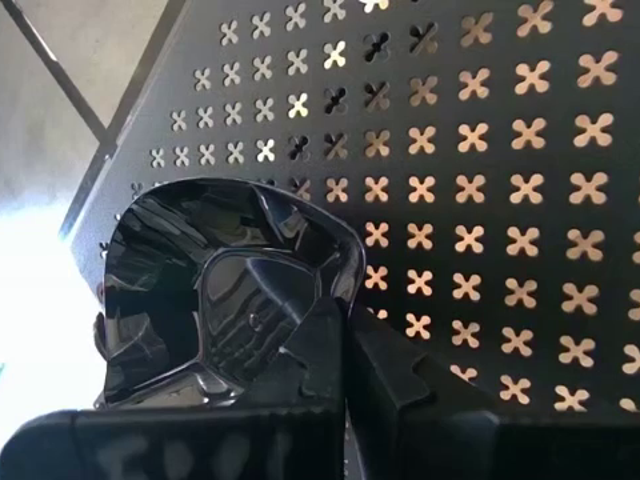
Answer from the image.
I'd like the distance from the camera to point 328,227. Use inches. 4.5 inches
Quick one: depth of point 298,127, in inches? 4.6 inches
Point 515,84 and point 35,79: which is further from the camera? point 35,79
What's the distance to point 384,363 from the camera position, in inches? 2.9 inches
